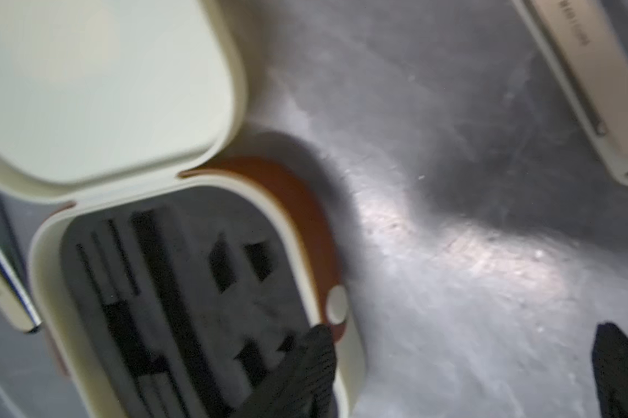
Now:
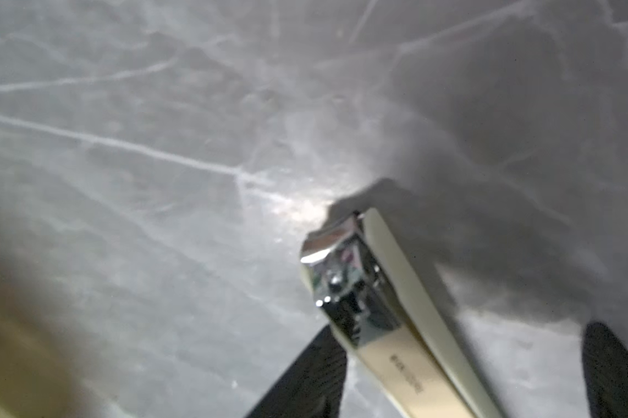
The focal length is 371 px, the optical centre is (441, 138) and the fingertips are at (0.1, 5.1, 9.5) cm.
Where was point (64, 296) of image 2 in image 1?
out of view
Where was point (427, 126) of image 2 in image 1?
out of view
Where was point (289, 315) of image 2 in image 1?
[482, 3]
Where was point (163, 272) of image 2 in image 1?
out of view
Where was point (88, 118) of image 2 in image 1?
out of view
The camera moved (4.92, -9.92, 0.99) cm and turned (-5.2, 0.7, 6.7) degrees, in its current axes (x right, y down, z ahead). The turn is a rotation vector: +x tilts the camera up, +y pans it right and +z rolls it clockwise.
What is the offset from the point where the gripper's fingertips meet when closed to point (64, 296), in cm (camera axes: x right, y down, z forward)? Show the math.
Match in image 1: out of view, so can't triangulate
Estimated depth ≈ 10.8 cm
Right of the camera ≈ -11.0 cm
Down from the camera ≈ 4.3 cm
Offset = (right, down, depth) − fingertips = (-11.0, 4.3, 10.8) − (0.1, 5.1, 9.5) = (-11.1, -0.8, 1.3) cm
Between the fingers? no
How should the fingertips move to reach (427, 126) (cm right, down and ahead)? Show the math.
Match in image 1: out of view, so can't triangulate
Estimated depth ≈ 8.6 cm
Right of the camera = (x − centre x) × depth / focal length = (427 − 441) × 8.6 / 371 = -0.3 cm
Down from the camera = (y − centre y) × depth / focal length = (126 − 138) × 8.6 / 371 = -0.3 cm
Offset = (right, down, depth) − fingertips = (-0.3, -0.3, 8.6) − (0.1, 5.1, 9.5) = (-0.4, -5.4, -0.9) cm
Between the fingers? no
